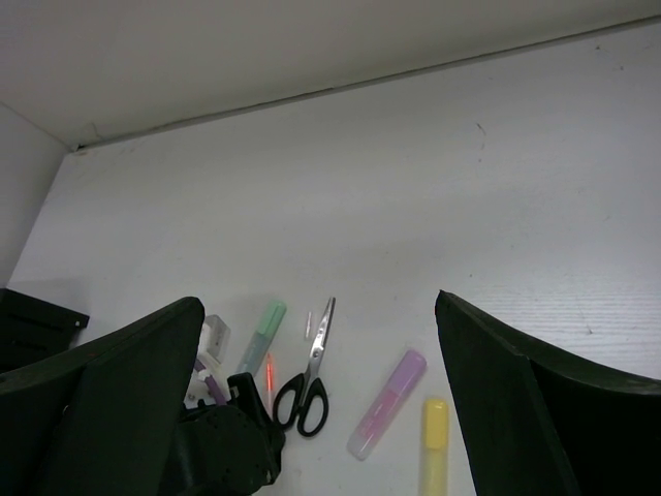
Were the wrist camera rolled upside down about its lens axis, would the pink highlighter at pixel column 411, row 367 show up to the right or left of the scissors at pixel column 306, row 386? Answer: left
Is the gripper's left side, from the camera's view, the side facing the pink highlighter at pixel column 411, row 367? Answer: no
